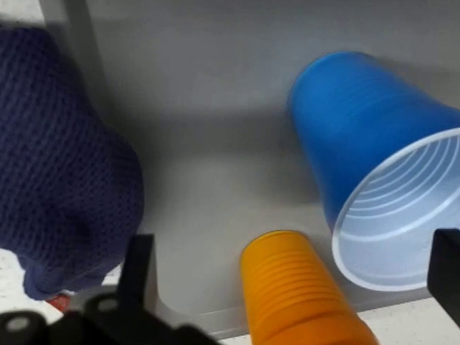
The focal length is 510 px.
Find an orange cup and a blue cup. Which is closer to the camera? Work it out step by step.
Orange cup: pixel (306, 325), depth ≈ 30.3 cm
Blue cup: pixel (420, 171), depth ≈ 26.8 cm
Depths: 26.8 < 30.3
Answer: blue cup
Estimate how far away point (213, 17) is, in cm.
27.5
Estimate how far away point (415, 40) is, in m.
0.30
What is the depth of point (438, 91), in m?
0.33
